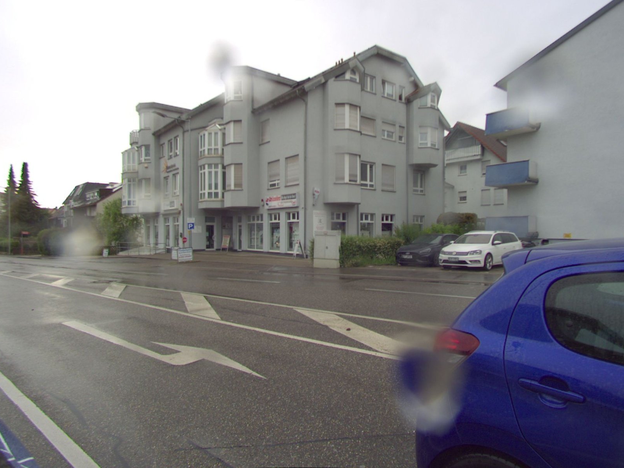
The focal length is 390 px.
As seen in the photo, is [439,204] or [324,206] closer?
[324,206]

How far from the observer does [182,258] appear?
21.6m

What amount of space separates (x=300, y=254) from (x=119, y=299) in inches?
538

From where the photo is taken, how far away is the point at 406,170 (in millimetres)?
27545

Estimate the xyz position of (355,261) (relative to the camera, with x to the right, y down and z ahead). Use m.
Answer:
(1.83, 1.14, 16.47)

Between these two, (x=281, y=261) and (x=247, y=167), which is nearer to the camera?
(x=281, y=261)

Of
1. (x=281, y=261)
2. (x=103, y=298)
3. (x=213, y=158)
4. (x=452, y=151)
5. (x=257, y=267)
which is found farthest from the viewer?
(x=452, y=151)

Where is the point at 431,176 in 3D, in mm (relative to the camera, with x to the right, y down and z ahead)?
(8953, -4171, 29391)

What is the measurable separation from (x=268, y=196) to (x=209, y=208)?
4779mm

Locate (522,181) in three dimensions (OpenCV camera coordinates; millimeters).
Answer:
(10218, -2464, 19204)

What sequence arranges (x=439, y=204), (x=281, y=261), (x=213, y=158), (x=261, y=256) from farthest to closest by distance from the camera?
(x=439, y=204)
(x=213, y=158)
(x=261, y=256)
(x=281, y=261)

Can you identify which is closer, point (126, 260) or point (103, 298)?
point (103, 298)

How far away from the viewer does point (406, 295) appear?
9.17 m

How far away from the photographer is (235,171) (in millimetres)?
25599

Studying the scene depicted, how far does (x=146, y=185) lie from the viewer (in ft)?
112

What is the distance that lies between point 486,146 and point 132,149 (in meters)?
32.8

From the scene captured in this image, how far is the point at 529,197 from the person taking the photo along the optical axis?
20.1m

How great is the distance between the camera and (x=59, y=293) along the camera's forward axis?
10.7m

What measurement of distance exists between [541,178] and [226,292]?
17043 mm

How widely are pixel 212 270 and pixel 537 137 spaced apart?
1726 centimetres

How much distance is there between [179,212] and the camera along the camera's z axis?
28.9 meters

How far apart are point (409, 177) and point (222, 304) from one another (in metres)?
16.7

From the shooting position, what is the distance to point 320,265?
16.5 m
